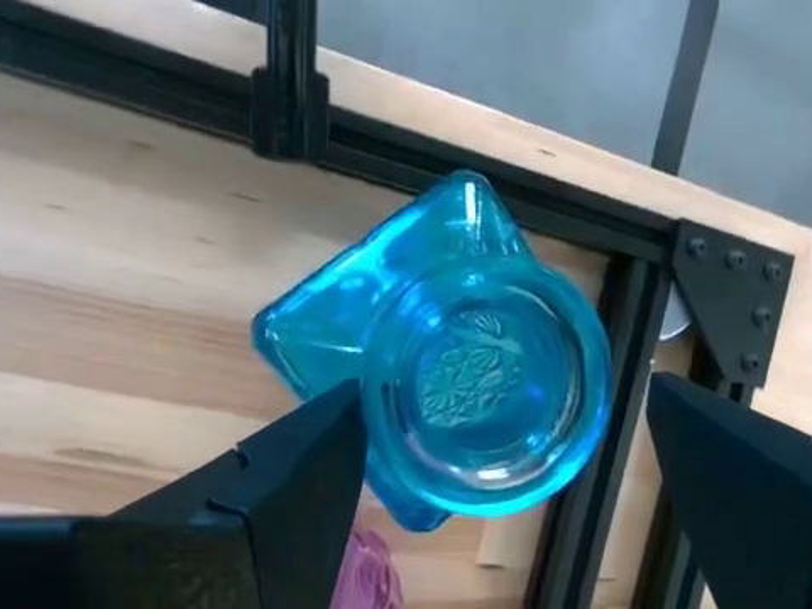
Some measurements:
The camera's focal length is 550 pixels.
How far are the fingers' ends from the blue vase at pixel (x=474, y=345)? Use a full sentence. From the end effector fingertips to the blue vase at pixel (x=474, y=345) it is 0.014m.
